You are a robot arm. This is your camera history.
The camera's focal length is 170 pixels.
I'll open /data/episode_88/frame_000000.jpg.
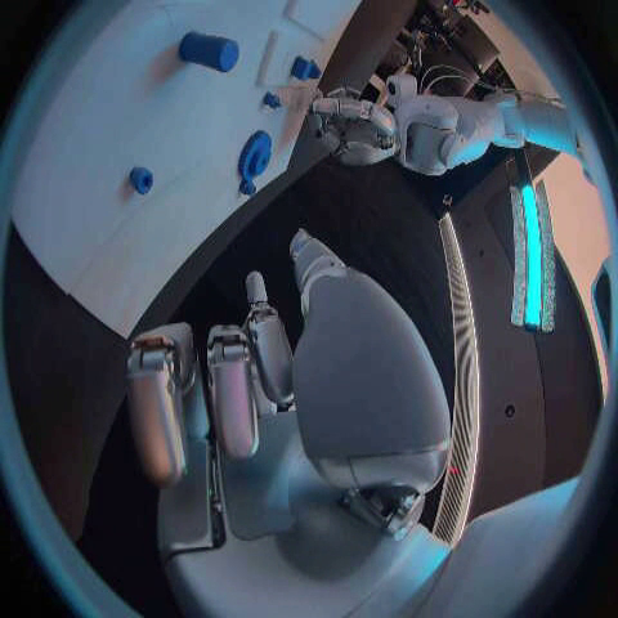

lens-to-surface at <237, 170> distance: 19.5 cm
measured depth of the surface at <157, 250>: 13.9 cm
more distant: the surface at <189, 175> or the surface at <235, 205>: The surface at <235, 205>
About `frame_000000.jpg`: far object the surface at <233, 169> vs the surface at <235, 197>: The surface at <235, 197>
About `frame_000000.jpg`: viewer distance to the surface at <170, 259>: 16.9 cm
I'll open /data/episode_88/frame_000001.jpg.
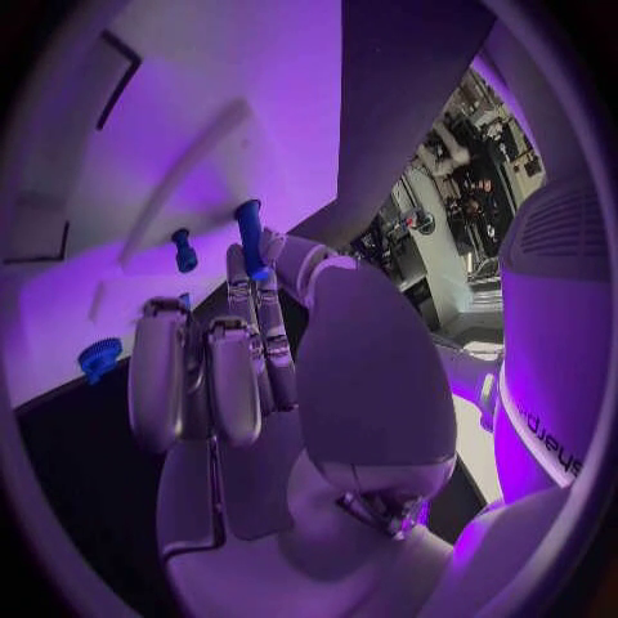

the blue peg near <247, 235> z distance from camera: 11.4 cm
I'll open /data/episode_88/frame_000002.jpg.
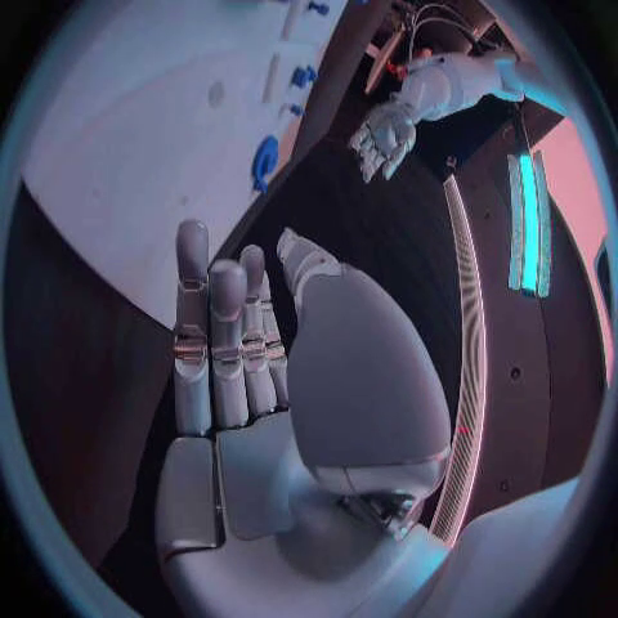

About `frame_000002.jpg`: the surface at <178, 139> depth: 8.4 cm
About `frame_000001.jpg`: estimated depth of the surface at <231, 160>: 7.2 cm
